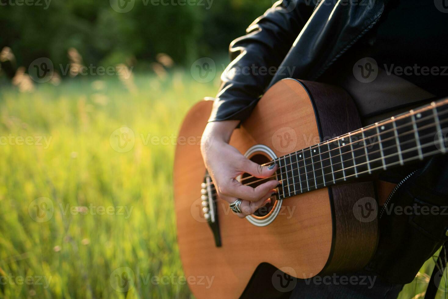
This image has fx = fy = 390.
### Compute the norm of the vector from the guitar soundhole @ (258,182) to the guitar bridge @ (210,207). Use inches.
Roughly 4.5 in.

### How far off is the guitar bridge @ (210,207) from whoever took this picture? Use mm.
Roughly 687 mm.

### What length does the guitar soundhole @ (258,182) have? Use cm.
Roughly 9.9 cm.

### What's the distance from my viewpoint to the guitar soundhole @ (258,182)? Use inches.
Roughly 24.4 in.

